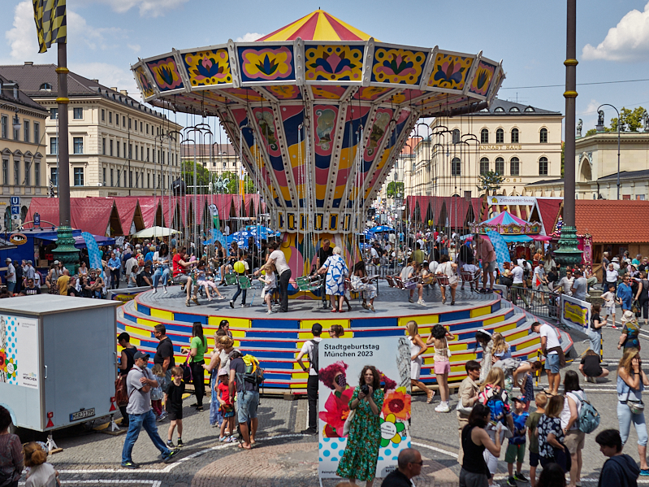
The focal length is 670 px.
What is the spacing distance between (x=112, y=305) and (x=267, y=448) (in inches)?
119

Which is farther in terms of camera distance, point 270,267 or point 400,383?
point 270,267

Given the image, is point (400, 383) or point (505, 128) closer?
point (400, 383)

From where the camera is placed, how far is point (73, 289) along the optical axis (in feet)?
61.6

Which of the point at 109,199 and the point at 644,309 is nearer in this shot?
the point at 644,309

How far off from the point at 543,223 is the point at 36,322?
2706 centimetres

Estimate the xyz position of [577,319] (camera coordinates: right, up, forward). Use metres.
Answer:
(6.10, -1.82, 16.18)

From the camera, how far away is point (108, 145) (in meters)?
67.4

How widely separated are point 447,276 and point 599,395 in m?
4.69

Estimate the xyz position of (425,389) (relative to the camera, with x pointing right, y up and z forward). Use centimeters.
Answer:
(173, -251, 1154)

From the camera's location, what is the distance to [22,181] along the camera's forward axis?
53.5 metres

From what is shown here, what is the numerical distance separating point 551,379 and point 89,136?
6086cm

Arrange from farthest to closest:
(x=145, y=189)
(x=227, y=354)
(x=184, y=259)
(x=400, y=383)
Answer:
(x=145, y=189) > (x=184, y=259) > (x=227, y=354) > (x=400, y=383)

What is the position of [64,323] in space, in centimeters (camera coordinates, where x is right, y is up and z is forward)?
(-355, -110, 910)

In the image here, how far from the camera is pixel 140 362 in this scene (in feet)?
27.7

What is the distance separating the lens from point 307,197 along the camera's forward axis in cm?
1656

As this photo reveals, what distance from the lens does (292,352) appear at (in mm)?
12633

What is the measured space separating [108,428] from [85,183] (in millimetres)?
60057

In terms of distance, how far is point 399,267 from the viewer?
94.2 ft

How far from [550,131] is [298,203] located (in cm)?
6625

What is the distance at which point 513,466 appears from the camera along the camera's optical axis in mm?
8294

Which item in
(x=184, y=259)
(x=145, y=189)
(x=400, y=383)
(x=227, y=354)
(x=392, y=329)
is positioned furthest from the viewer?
(x=145, y=189)

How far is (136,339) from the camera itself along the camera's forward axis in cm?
1413
